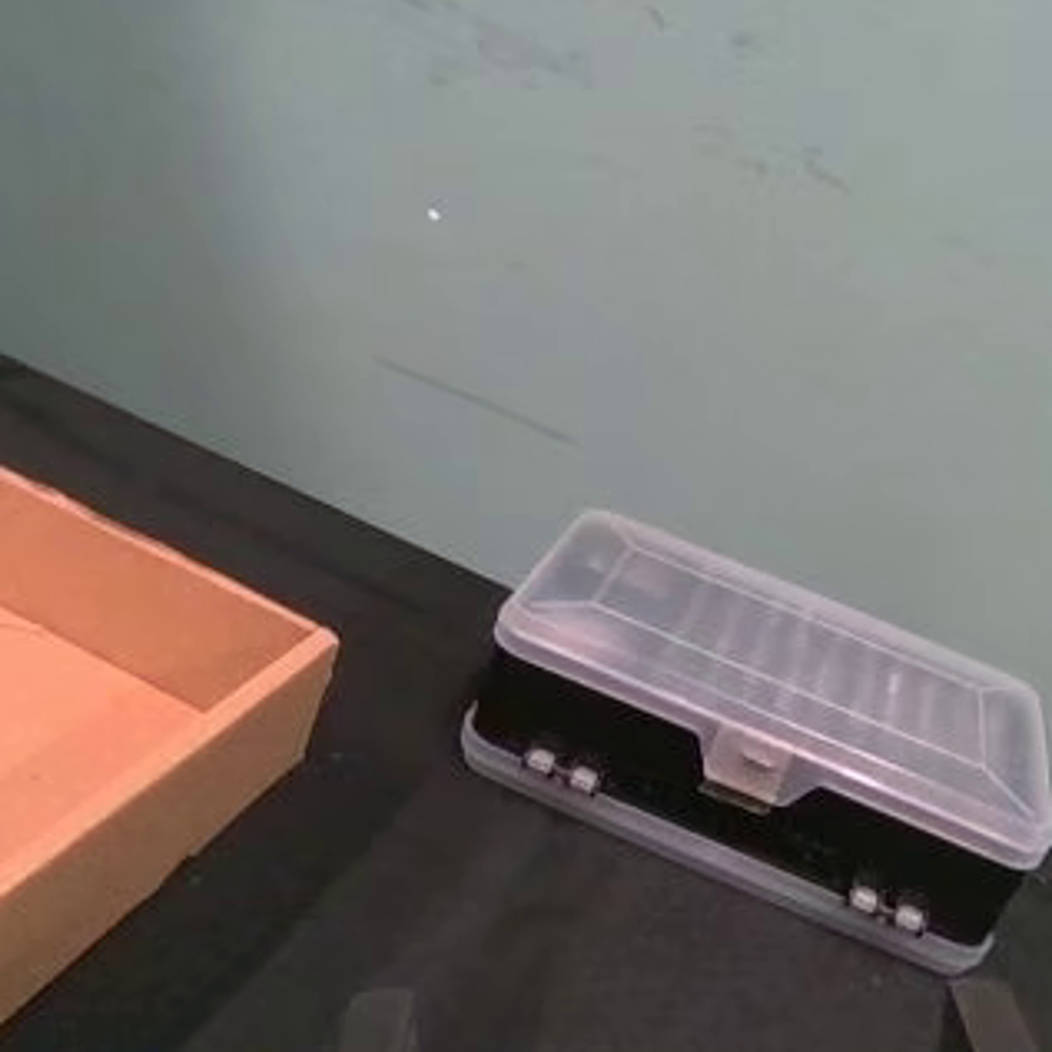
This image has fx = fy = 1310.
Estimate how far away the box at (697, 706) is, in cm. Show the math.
Physical size ≈ 15.2 cm
Opposite edges: (499, 623), (1043, 853)
Size in pixels = sqrt((1043 - 499)^2 + (853 - 623)^2) = 591 px
Depth = focal length * physical size / size in pixels = 1310 * 15.2 / 591 = 33.7 cm
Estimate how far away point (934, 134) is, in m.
0.608
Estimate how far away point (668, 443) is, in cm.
70.9
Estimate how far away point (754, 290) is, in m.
0.664
